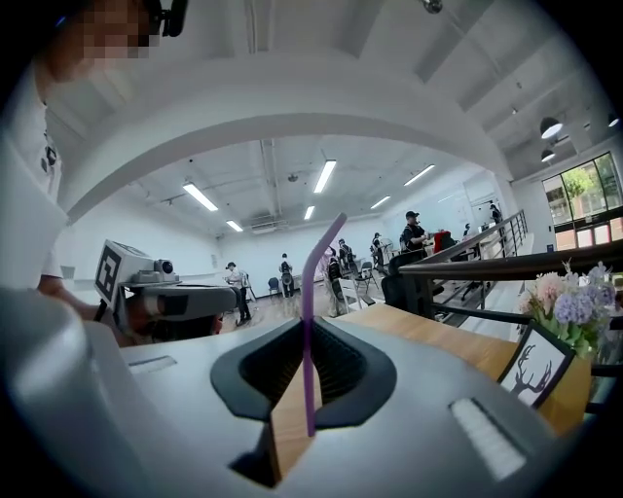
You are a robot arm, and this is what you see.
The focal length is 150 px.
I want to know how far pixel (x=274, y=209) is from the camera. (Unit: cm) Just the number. 543.3
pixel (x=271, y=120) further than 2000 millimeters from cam No
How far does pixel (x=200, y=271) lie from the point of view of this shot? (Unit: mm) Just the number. 4273
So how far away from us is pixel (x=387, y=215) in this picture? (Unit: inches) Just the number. 246.0
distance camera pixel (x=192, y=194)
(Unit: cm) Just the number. 224.2
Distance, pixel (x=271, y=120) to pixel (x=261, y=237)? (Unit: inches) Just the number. 214.9
